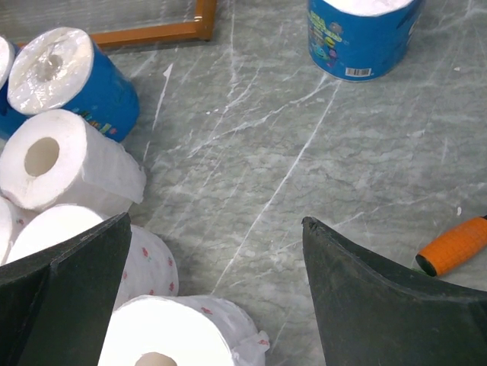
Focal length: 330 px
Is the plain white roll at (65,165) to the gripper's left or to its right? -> Relative to the end effector, the plain white roll at (65,165) falls on the left.
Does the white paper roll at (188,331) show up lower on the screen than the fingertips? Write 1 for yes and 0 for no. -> 1.
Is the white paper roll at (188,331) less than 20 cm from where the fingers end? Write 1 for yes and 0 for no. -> 1
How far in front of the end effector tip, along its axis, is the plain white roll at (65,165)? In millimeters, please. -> Along where the gripper points, the separation between its tips and the plain white roll at (65,165) is 125 mm.
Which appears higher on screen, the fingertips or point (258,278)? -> In the shot, the fingertips appear higher than point (258,278).
